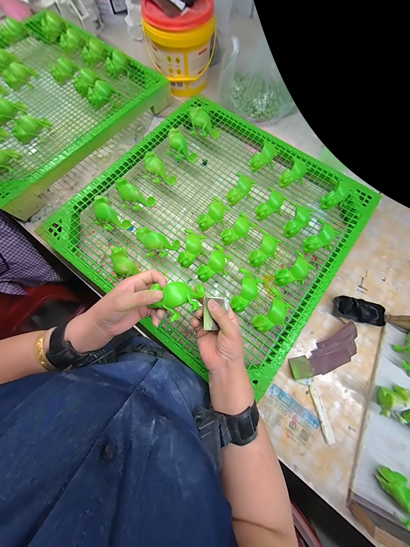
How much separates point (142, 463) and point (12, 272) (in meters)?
0.768

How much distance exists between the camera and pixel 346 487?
34.4 cm

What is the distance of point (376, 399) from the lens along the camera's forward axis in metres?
0.370

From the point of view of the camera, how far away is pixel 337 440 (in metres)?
0.360

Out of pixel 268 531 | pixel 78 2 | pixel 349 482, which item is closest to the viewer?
pixel 268 531

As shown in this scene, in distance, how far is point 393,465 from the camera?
0.340 metres

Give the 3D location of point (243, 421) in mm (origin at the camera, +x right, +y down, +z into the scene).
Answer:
(51, 199, 233)

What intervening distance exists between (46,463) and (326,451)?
0.491m

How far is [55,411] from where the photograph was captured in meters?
0.145

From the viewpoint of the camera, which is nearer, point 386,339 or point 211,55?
point 386,339

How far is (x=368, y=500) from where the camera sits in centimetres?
33.3

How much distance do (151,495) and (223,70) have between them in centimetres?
83.8

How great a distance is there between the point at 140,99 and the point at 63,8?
0.569m

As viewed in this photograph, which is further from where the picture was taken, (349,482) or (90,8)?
(90,8)

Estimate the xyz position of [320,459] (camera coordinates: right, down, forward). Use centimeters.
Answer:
(23.6, 38.1, 35.5)

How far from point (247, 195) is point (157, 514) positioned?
51.8cm

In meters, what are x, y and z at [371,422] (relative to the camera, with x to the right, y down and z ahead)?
(0.349, 0.314, 0.363)

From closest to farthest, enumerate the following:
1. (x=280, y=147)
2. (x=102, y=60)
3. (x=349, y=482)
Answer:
(x=349, y=482) → (x=280, y=147) → (x=102, y=60)

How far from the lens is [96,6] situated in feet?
2.197

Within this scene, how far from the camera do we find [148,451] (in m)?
0.144

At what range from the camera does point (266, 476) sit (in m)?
0.217

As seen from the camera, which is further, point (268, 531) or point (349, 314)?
point (349, 314)

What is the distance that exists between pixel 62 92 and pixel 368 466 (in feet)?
4.103
